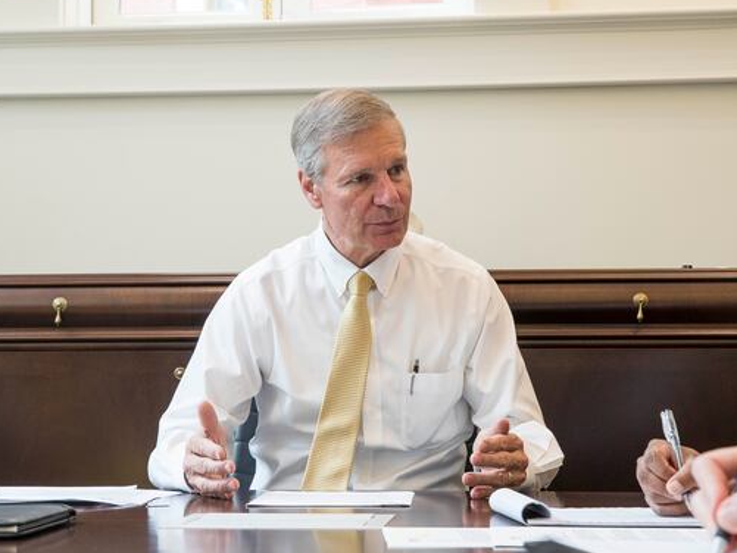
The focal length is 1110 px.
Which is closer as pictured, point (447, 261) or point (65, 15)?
point (447, 261)

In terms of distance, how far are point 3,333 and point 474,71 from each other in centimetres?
155

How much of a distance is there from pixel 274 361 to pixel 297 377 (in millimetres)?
65

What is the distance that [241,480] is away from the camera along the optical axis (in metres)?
2.46

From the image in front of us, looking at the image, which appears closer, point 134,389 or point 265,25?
point 134,389

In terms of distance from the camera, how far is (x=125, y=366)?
2.81 metres

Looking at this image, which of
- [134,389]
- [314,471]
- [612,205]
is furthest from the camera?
[612,205]

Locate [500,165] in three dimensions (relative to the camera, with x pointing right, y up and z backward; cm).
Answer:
(40, 33, -333)

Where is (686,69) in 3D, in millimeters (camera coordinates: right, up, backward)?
(938, 610, -3287)

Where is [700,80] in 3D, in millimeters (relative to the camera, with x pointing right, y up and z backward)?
(978, 578, -3276)

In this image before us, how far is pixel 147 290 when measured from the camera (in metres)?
2.82

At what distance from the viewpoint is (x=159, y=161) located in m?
3.44

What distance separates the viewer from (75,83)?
136 inches

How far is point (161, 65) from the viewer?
136 inches

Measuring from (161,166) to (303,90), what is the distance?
503mm

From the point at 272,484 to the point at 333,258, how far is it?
0.51 metres

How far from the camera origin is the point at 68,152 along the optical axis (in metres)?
3.48

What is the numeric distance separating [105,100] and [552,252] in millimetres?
1462

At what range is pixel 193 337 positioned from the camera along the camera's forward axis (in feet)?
9.15

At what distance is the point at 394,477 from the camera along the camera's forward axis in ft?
7.57

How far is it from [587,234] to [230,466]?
5.75ft

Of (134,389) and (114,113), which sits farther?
(114,113)

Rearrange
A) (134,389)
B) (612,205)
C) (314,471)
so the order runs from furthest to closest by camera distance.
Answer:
(612,205) → (134,389) → (314,471)
